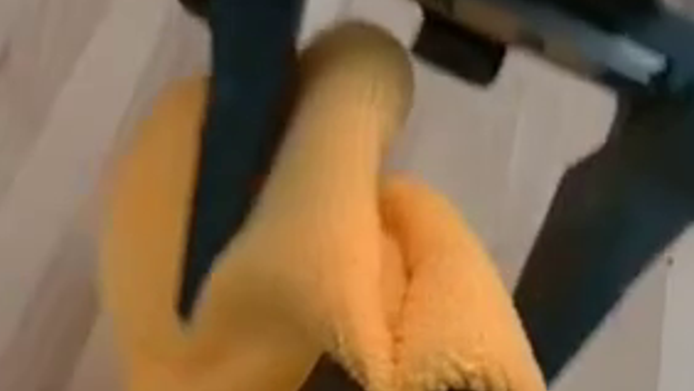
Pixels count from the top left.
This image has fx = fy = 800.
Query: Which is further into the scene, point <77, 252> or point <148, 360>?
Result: point <77, 252>
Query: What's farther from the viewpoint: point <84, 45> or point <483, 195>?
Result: Looks like point <483, 195>.
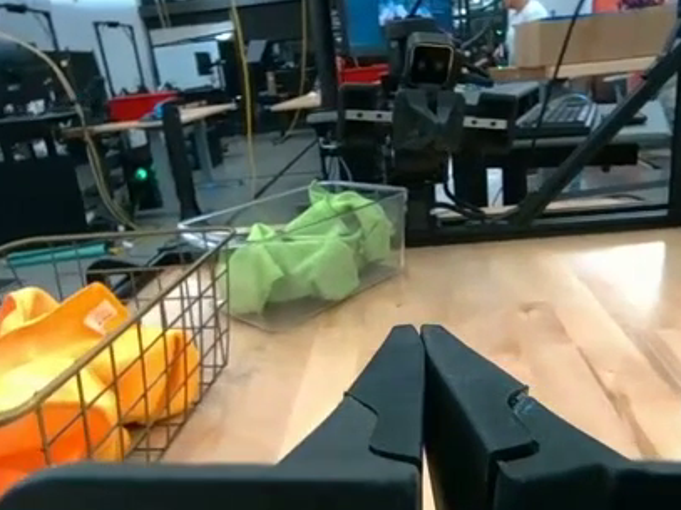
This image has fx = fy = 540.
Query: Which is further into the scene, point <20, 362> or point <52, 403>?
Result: point <20, 362>
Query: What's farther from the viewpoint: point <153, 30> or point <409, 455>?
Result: Looks like point <153, 30>.
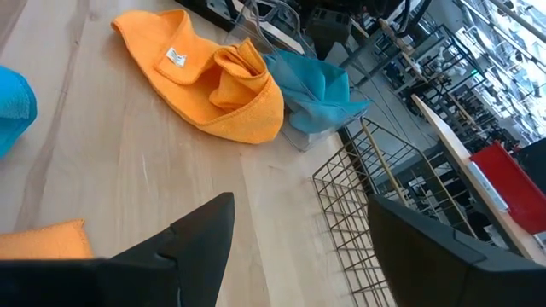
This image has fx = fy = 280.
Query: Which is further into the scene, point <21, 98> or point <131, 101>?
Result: point <131, 101>
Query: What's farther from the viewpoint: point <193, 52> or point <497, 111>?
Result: Looks like point <497, 111>.
